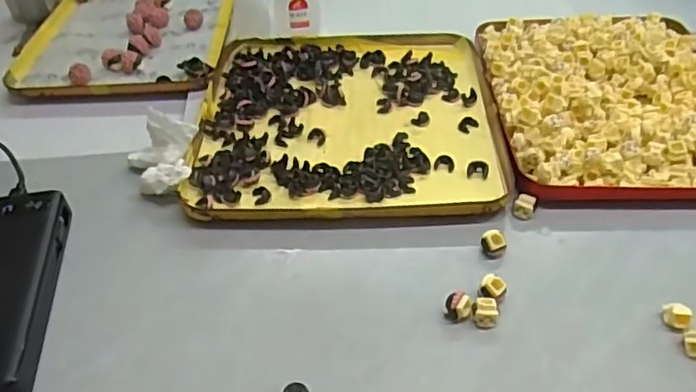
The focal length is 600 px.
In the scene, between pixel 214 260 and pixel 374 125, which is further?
pixel 374 125

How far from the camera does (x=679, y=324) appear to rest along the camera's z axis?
35.0cm

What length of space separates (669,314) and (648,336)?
0.061 ft

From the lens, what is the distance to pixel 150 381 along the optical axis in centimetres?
34.1

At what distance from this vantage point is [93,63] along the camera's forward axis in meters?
0.581

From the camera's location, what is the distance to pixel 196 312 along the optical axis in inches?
14.73

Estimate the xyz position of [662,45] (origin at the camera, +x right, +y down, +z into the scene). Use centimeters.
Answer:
(28.6, -13.7, 54.4)

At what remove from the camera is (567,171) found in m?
0.431

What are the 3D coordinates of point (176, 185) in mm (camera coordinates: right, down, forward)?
(-124, -8, 432)

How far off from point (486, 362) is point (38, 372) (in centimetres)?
25.8

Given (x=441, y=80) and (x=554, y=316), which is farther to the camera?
(x=441, y=80)

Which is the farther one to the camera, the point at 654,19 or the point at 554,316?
the point at 654,19

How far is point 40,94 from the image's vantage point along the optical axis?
0.554m

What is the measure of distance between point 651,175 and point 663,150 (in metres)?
0.022

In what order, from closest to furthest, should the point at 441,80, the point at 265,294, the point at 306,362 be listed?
the point at 306,362
the point at 265,294
the point at 441,80

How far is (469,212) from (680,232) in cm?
14.2

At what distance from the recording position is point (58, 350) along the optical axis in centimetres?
35.6

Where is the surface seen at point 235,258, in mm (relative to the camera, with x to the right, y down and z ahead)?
(-76, 42, 405)

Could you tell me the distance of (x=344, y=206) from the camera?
0.429m

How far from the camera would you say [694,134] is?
443 millimetres

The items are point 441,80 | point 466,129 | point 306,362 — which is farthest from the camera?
point 441,80

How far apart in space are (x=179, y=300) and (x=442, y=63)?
330 mm

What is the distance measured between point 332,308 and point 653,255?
0.702 feet
